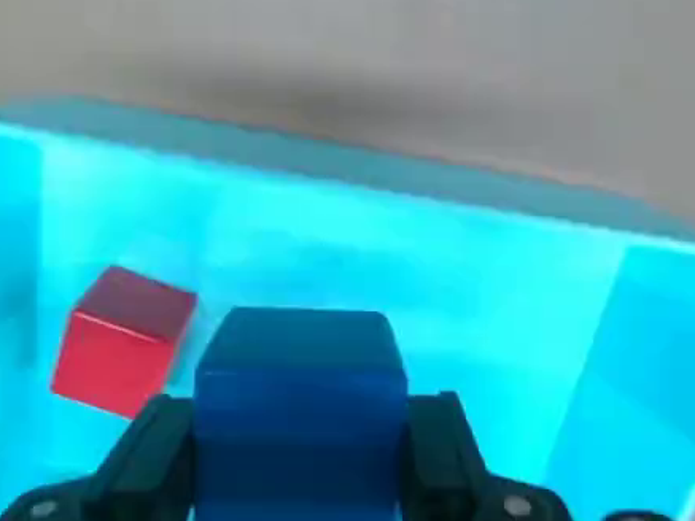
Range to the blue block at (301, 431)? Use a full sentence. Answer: The blue block at (301, 431) appears at a camera distance of 12.7 centimetres.
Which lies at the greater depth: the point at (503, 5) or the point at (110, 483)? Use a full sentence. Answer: Comparing the point at (110, 483) and the point at (503, 5), the more distant object is the point at (503, 5).
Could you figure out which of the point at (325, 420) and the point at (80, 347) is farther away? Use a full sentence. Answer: Depth comparison of the point at (325, 420) and the point at (80, 347): the farther is the point at (80, 347).
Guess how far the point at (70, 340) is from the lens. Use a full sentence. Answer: Seen from the camera, the point at (70, 340) lies at a depth of 28.0 centimetres.
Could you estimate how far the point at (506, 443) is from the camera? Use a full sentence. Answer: The distance between the lens and the point at (506, 443) is 36.7 centimetres.
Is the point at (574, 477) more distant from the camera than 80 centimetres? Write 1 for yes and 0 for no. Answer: 0
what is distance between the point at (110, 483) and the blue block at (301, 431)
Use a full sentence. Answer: The Euclidean distance from the point at (110, 483) to the blue block at (301, 431) measures 3.7 centimetres.
